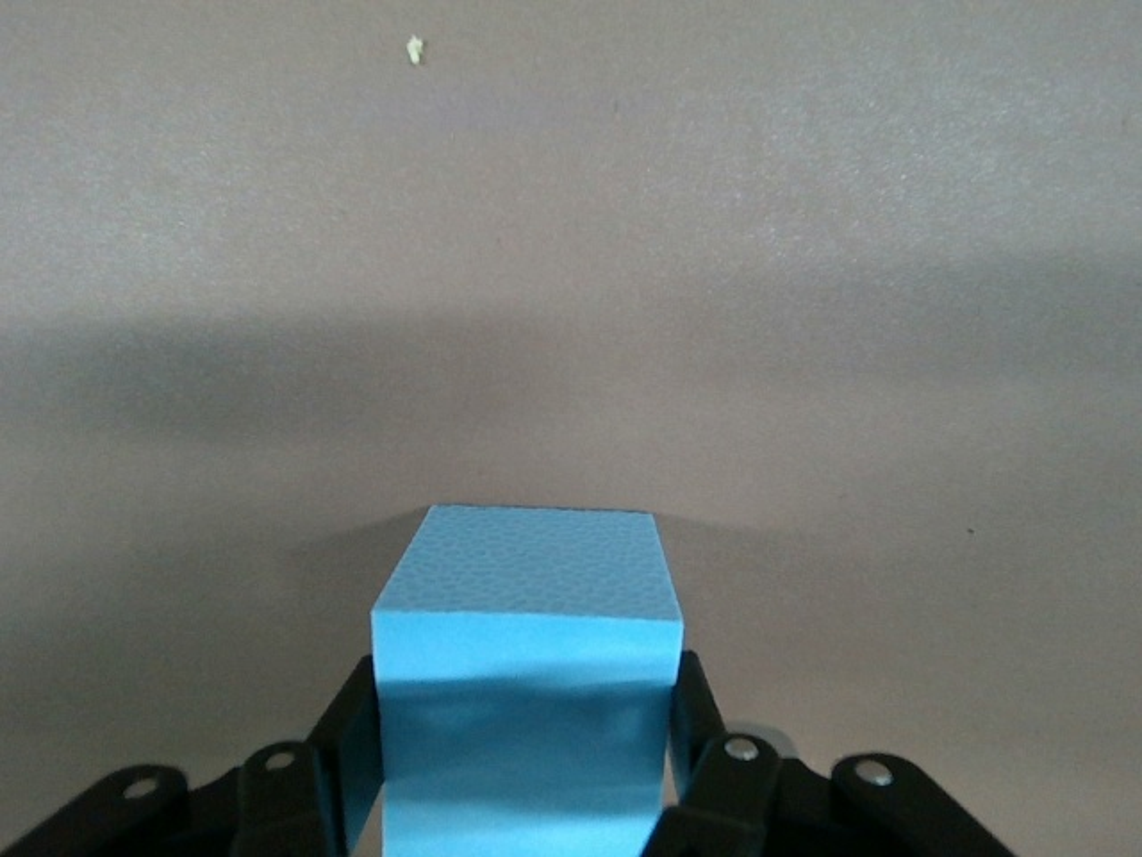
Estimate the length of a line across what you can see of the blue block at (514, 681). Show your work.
Physical size ≈ 5.7 cm
Edges: (377, 681), (673, 681)
Size in pixels = 673 - 377 = 296 px
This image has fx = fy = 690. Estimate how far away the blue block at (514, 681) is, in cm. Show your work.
Depth = focal length * physical size / size in pixels = 690 * 5.7 / 296 = 13.3 cm
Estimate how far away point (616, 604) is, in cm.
13.5
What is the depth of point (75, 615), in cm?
19.2
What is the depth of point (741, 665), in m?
0.200
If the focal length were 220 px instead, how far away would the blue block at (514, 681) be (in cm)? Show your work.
Depth = focal length * physical size / size in pixels = 220 * 5.7 / 296 = 4.2 cm
